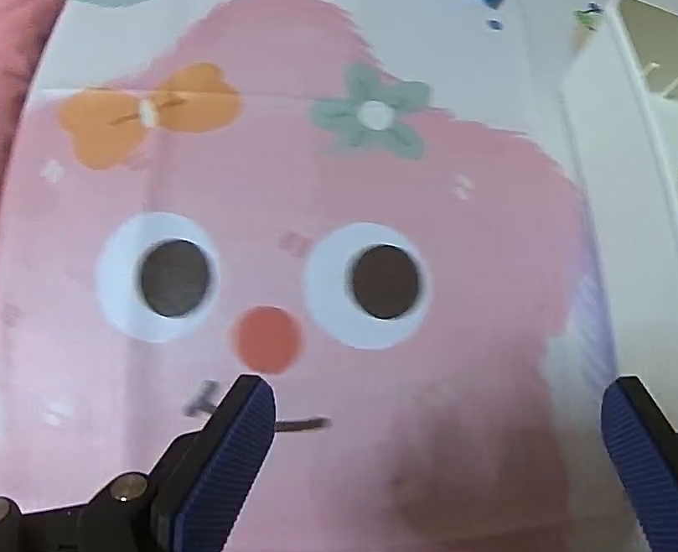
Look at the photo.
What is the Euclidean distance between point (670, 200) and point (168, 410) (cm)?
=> 27.6
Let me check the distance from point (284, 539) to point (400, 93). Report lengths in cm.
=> 26.8
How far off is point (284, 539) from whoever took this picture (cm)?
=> 23.5
